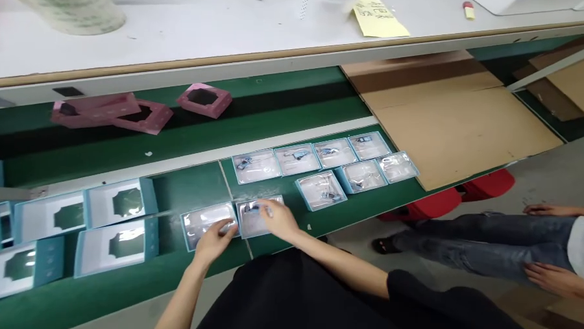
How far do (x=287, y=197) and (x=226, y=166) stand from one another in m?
0.243

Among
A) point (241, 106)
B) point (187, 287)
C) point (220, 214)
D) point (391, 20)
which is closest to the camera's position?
point (391, 20)

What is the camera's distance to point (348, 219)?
2.385 feet

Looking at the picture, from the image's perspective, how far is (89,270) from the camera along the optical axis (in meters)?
0.587

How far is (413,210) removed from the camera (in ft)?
3.616

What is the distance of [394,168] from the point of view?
74.5cm

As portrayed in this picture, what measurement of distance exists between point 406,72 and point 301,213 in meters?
0.984

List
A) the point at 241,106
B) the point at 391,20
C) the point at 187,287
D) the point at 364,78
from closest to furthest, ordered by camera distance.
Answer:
the point at 391,20
the point at 187,287
the point at 241,106
the point at 364,78

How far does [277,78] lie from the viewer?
82.2 cm

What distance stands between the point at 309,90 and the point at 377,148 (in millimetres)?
424

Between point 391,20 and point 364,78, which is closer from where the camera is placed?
point 391,20

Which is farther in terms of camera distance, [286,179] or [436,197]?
[436,197]

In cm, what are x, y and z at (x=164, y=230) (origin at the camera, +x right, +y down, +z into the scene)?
(-37.2, 24.8, 67.1)

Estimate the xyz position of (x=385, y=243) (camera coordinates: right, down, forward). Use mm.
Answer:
(603, 657, 1390)

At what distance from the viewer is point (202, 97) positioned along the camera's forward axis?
2.254 feet

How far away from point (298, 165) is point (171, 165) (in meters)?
0.413

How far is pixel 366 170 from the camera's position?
0.725 metres

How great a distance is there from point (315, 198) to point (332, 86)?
61.7cm

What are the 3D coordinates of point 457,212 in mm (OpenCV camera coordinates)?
(1548, 583, 1929)

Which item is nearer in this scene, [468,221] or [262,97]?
[262,97]

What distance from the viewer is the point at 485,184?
1200 millimetres

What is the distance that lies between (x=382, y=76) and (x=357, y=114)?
31.2 centimetres

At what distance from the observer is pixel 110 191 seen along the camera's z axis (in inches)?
26.52
